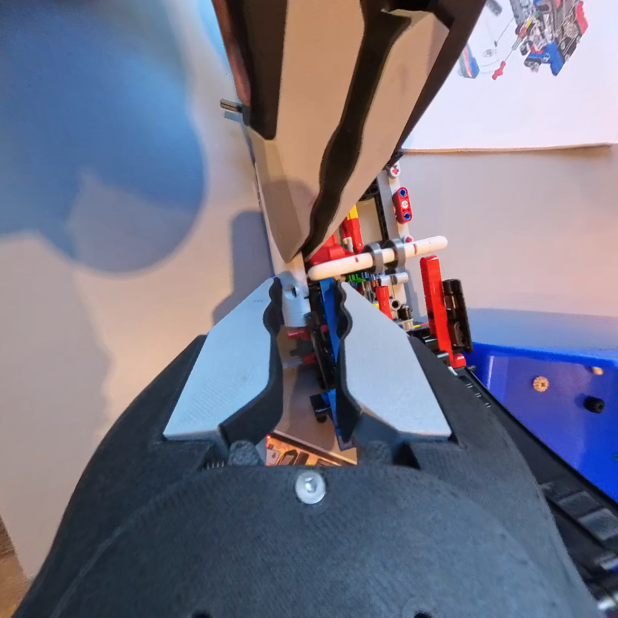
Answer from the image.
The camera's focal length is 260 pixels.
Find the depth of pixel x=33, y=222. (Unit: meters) 0.167
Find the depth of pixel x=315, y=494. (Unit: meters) 0.052
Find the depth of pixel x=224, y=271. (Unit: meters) 0.185
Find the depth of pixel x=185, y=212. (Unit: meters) 0.179
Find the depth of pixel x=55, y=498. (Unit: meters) 0.182
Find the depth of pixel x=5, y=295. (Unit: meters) 0.168
